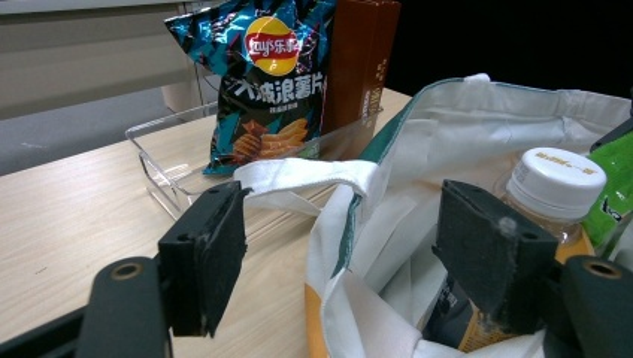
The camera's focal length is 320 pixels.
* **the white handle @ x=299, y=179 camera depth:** 17.6 cm
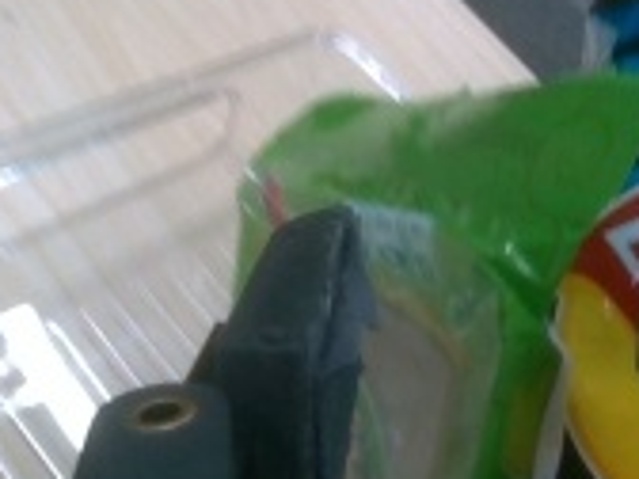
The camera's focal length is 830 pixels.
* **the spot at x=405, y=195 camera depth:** 10.9 cm
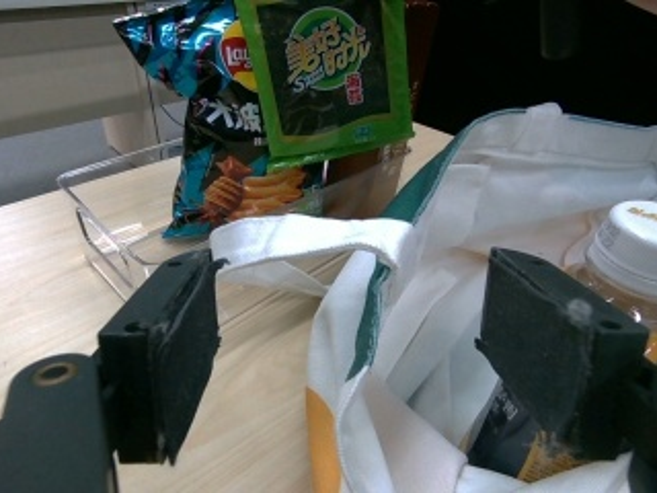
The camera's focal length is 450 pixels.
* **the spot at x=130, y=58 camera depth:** 150.4 cm
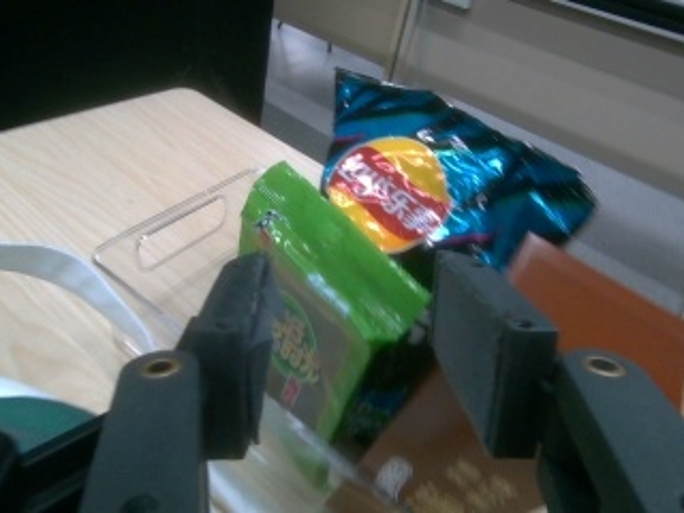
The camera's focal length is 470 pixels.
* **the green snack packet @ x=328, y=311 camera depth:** 20.3 cm
